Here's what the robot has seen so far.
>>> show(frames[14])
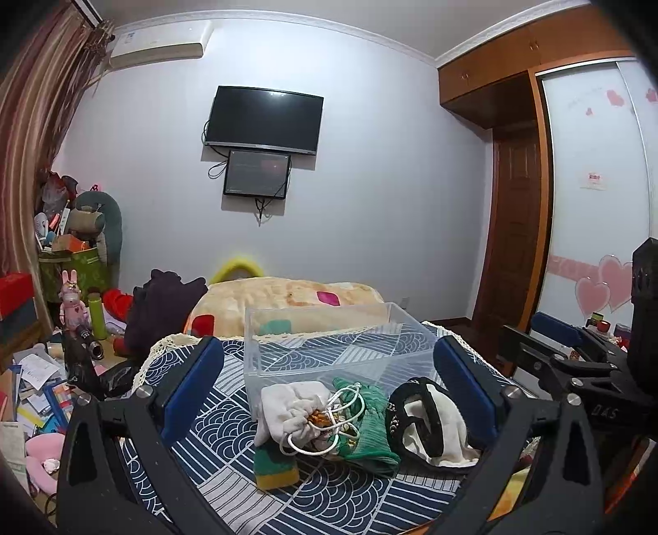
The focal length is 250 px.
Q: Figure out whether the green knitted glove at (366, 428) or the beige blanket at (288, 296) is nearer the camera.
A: The green knitted glove.
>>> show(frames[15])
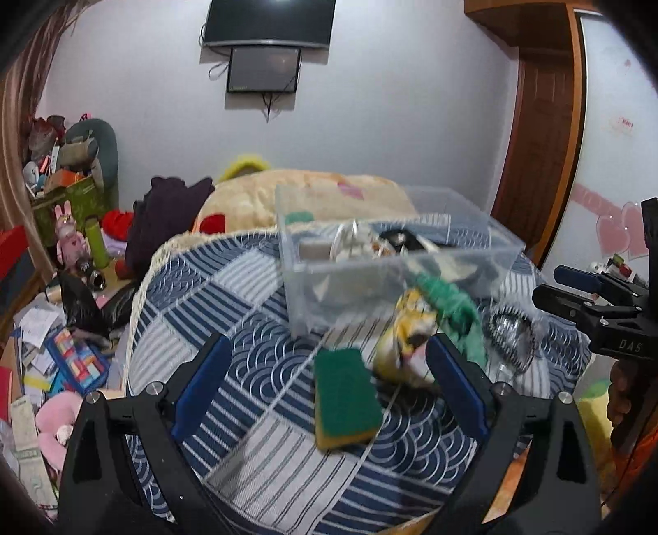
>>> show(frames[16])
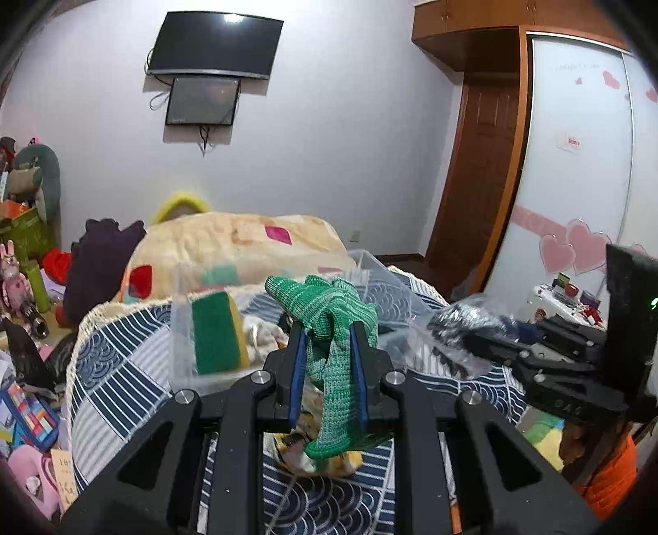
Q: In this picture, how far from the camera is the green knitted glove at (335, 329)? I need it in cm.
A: Approximately 11.4 centimeters.
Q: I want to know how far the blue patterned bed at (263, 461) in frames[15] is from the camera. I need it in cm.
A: Approximately 12.3 centimeters.
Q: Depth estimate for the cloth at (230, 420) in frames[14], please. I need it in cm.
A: Approximately 24.0 centimeters.
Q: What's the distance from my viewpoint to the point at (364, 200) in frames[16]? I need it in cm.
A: Approximately 192.2 centimeters.
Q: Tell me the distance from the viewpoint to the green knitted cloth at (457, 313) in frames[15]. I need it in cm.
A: Approximately 15.4 centimeters.
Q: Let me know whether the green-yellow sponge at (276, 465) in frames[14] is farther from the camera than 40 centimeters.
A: No.
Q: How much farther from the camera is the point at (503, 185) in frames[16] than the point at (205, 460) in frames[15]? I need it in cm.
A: 148.3 centimeters.
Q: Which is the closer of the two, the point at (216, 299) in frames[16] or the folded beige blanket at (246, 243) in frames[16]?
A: The point at (216, 299) in frames[16].
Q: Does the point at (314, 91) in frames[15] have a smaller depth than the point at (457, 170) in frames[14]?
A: Yes.
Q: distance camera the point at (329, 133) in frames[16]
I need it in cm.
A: Approximately 153.3 centimeters.
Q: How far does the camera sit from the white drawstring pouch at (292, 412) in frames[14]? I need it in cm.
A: Approximately 17.8 centimeters.
